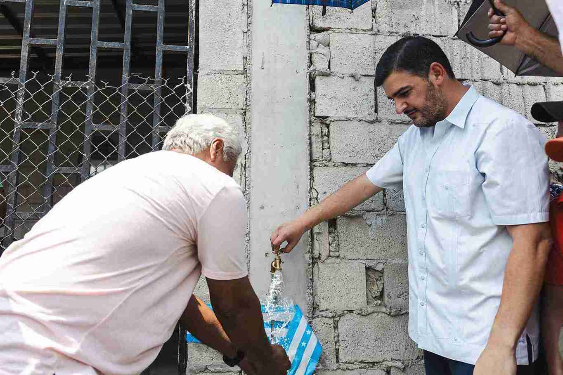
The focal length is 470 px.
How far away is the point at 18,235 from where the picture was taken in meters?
6.64

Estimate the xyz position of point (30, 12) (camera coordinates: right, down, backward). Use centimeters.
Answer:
(-144, -101, -272)

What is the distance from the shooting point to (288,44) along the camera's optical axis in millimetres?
2734

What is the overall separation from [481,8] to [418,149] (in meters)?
0.65

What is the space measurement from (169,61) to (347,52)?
12.5 ft

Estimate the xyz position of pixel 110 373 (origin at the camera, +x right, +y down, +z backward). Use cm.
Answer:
(-50, 55, -138)

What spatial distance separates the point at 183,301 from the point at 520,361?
1.29 m

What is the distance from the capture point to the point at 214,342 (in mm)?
1975

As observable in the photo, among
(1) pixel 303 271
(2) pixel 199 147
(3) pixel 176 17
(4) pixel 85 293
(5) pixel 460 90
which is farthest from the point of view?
(3) pixel 176 17

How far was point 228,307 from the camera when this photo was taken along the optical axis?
1.66 metres

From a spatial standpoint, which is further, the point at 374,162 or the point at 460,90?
the point at 374,162

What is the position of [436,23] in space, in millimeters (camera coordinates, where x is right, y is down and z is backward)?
(926, -982, -2832)

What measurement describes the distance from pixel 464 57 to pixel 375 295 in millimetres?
1487

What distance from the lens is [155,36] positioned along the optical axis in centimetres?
512

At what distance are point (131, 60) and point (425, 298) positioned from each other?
4.97 metres

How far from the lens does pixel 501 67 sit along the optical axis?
280cm

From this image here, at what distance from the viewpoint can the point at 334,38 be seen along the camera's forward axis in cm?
276

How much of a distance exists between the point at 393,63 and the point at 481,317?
45.1 inches

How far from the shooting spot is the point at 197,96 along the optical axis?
2.63 metres

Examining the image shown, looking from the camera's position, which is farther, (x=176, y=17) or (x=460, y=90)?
(x=176, y=17)

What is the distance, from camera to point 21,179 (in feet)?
22.2

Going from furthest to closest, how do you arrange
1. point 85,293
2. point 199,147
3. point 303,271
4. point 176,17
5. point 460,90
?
point 176,17 → point 303,271 → point 460,90 → point 199,147 → point 85,293
